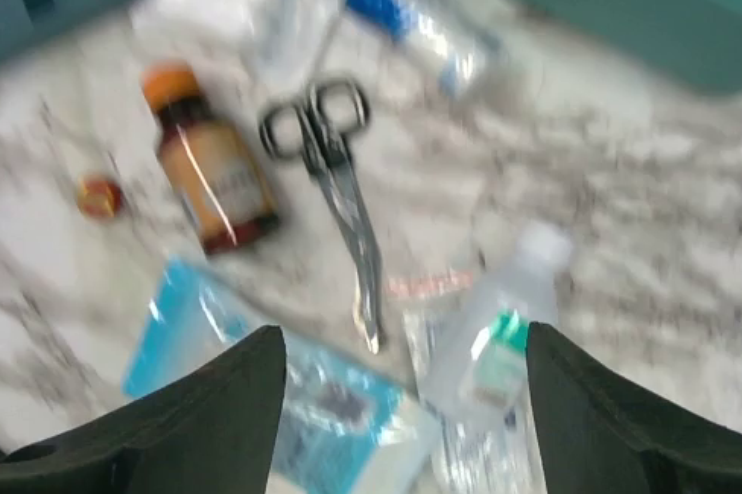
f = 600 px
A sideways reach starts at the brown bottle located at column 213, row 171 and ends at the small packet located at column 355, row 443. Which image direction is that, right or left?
right

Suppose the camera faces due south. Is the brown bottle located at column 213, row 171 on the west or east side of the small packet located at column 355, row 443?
east

